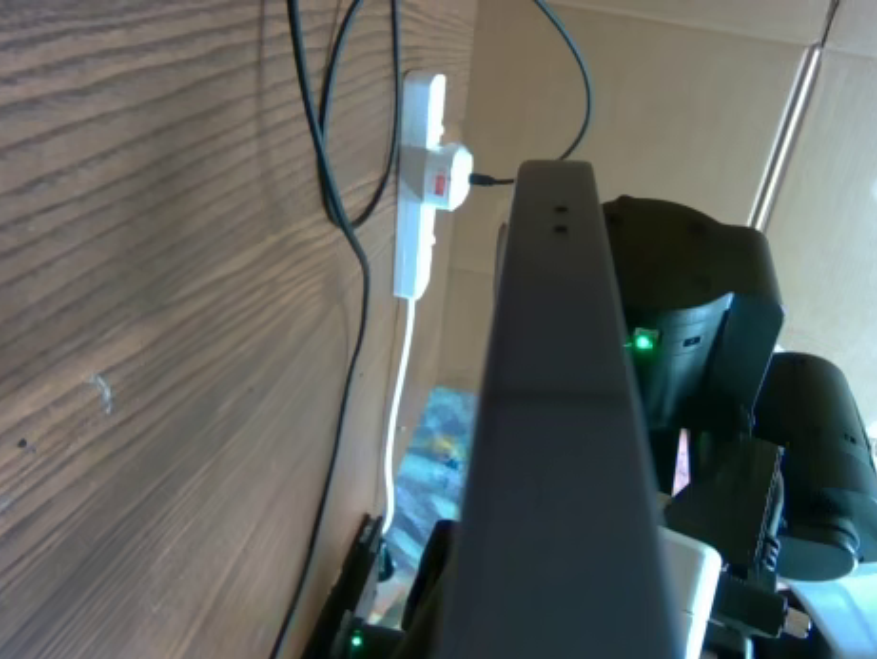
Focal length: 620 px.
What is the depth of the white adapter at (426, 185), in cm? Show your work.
True size: about 6.0 cm
Edges: (400, 184), (468, 187)
Apparent size = sqrt((468 - 400)^2 + (187 - 184)^2) = 68 px
Depth = focal length * true size / apparent size = 620 * 6.0 / 68 = 54.7 cm
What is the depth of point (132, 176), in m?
0.198
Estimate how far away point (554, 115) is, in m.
0.853
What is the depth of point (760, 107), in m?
0.826
